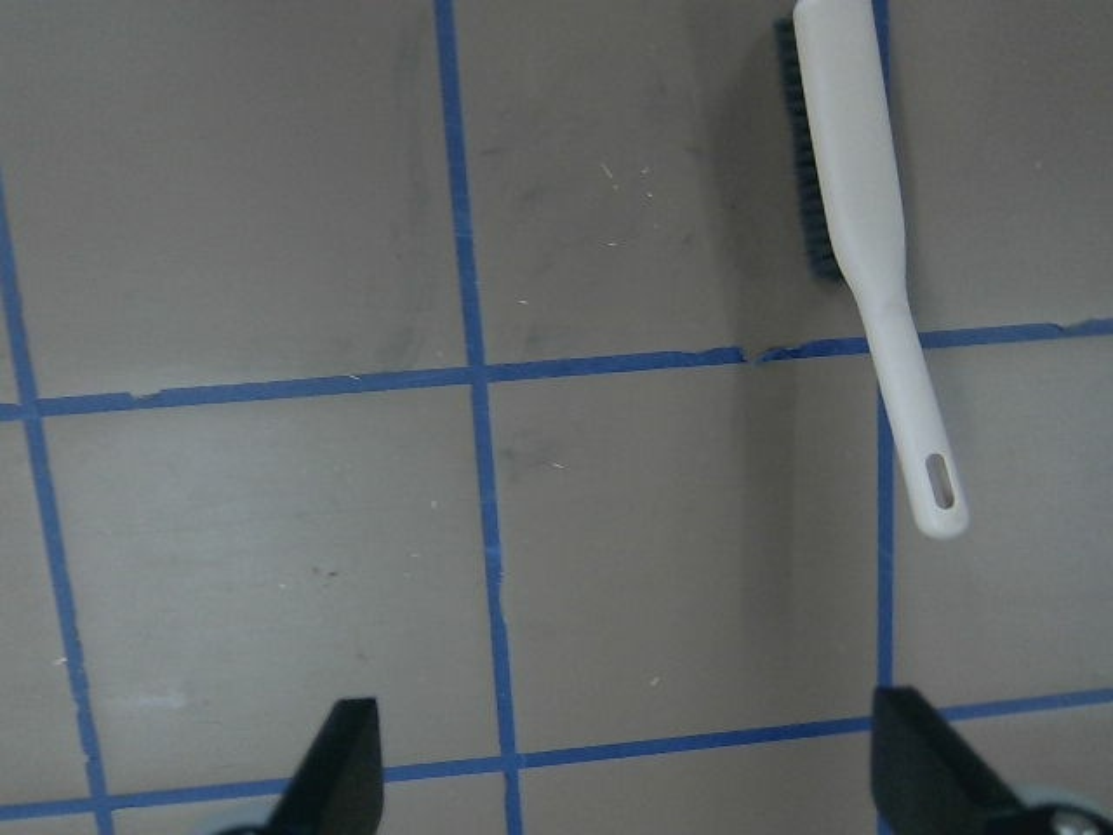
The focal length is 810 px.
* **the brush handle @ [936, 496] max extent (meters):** 0.121
